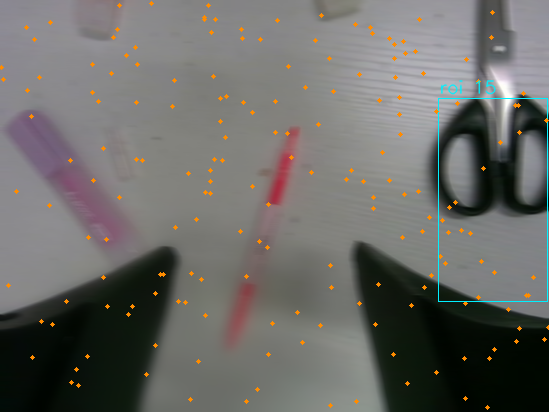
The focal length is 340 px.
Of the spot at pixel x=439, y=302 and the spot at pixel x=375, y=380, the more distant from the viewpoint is the spot at pixel x=375, y=380.
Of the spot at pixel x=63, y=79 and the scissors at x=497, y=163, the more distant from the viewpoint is the spot at pixel x=63, y=79.
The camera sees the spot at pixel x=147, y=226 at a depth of 21.1 centimetres.
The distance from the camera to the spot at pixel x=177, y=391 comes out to 21.7 centimetres.
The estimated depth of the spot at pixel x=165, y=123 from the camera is 20.4 centimetres.
